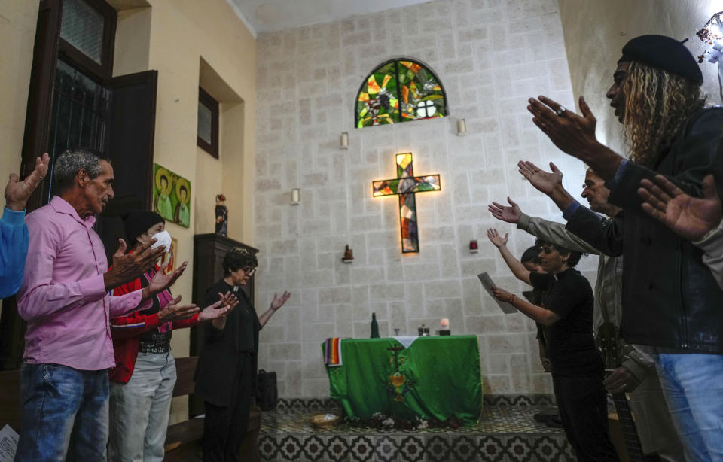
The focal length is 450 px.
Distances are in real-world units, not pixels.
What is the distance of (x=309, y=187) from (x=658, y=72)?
16.9 feet

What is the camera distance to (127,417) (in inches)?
87.8

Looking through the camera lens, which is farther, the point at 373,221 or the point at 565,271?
the point at 373,221

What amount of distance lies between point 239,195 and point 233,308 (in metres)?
3.68

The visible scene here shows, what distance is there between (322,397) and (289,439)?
155 cm

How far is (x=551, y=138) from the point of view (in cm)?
122

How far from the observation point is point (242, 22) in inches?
256

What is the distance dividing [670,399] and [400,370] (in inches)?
121

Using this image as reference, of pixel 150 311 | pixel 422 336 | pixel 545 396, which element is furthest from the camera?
pixel 545 396

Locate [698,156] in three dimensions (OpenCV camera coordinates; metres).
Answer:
(0.80, -0.18, 1.07)

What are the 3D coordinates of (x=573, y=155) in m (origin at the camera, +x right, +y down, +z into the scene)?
(0.57, -0.20, 1.22)

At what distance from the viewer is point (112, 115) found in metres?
4.00

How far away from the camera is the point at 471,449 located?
11.7 feet

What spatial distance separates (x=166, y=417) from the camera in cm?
253

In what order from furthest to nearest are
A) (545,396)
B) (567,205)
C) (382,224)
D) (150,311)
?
(382,224)
(545,396)
(150,311)
(567,205)

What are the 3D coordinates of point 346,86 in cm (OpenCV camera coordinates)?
(-21, -204, 638)

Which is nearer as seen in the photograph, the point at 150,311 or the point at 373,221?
the point at 150,311

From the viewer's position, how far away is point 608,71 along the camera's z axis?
4367 millimetres

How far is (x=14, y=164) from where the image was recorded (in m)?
2.91

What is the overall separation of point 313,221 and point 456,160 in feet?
6.68

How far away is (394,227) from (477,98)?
203cm

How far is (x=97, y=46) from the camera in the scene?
171 inches

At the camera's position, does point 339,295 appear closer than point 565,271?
No
